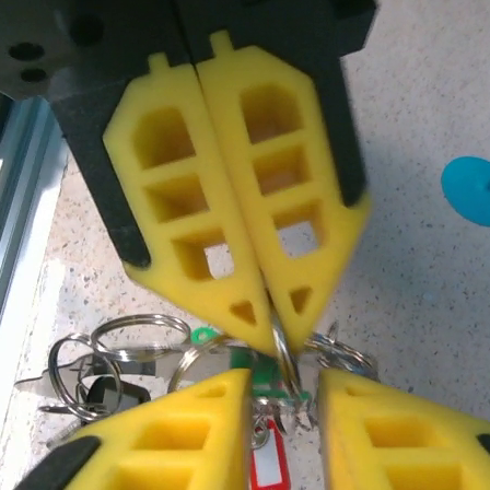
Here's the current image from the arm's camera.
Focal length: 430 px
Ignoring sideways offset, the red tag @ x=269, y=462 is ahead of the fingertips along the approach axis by 10 cm.
